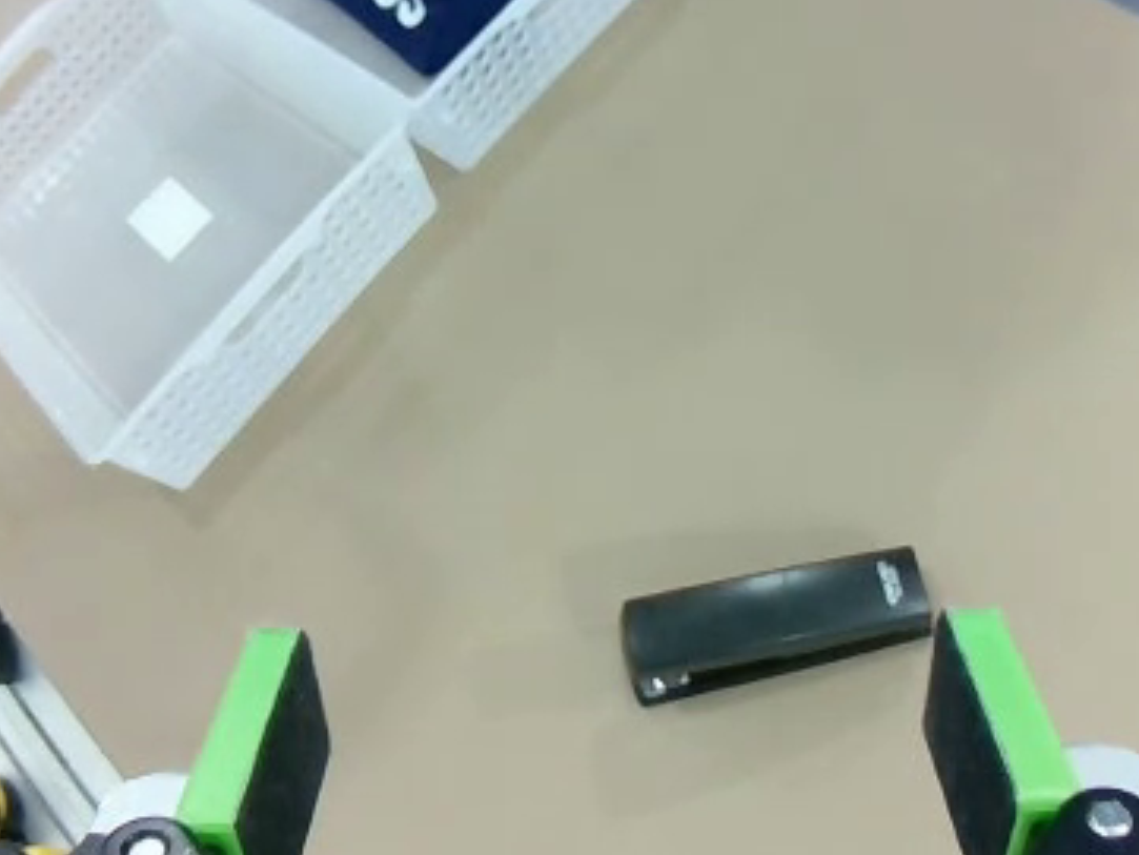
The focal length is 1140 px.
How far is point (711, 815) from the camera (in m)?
0.414
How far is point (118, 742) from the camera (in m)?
0.482
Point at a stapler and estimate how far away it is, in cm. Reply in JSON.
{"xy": [777, 626], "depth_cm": 40.2}
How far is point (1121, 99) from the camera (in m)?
0.509
